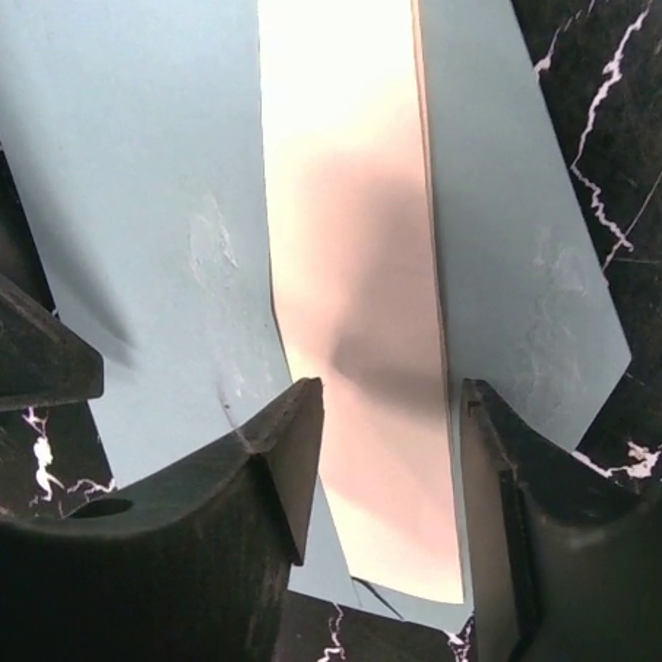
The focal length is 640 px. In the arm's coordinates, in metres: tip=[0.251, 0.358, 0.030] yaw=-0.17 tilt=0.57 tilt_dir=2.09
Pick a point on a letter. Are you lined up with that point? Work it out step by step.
Letter: pixel (355, 224)
Where the gripper would land: (408, 365)
Gap right in the picture ≈ -0.013 m
Gap up in the picture ≈ 0.036 m
Picture right, in the arm's axes = (cos(yaw), sin(yaw)) = (cos(-0.17), sin(-0.17)) = (0.986, -0.169)
Picture up, in the arm's axes = (-sin(yaw), cos(yaw)) = (0.169, 0.986)
Move = gap right × picture right + gap up × picture up = -0.013 × (0.986, -0.169) + 0.036 × (0.169, 0.986) = (-0.007, 0.038) m
New position = tip + move = (0.251, 0.358) + (-0.007, 0.038) = (0.244, 0.396) m
Length of the move = √((-0.007)² + 0.038²) = 0.039 m
Lined up (within 0.02 m)? 0.039 ≥ 0.02, so no
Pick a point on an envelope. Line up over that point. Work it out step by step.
Envelope: pixel (122, 180)
Where the gripper would land: (408, 365)
Gap right in the picture ≈ -0.081 m
Gap up in the picture ≈ 0.041 m
Picture right, in the arm's axes = (cos(yaw), sin(yaw)) = (cos(-0.17), sin(-0.17)) = (0.986, -0.169)
Picture up, in the arm's axes = (-sin(yaw), cos(yaw)) = (0.169, 0.986)
Move = gap right × picture right + gap up × picture up = -0.081 × (0.986, -0.169) + 0.041 × (0.169, 0.986) = (-0.073, 0.054) m
New position = tip + move = (0.251, 0.358) + (-0.073, 0.054) = (0.178, 0.412) m
Length of the move = √((-0.073)² + 0.054²) = 0.091 m
Lined up already (within 0.02 m)? 0.091 ≥ 0.02, so no
